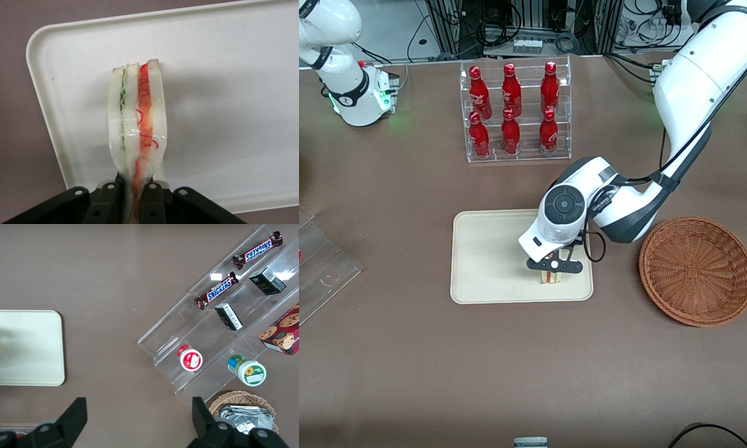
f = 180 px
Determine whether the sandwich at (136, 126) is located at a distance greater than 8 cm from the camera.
Yes
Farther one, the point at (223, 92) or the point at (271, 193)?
The point at (271, 193)
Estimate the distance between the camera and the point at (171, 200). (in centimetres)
Around 11.0 cm
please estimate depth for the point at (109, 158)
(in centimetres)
Around 23.5 cm
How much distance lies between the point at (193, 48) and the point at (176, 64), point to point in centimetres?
Around 2.5 cm
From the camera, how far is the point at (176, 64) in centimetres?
Around 20.3 cm
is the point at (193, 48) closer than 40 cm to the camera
Yes
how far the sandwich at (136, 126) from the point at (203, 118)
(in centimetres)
Around 11.3 cm
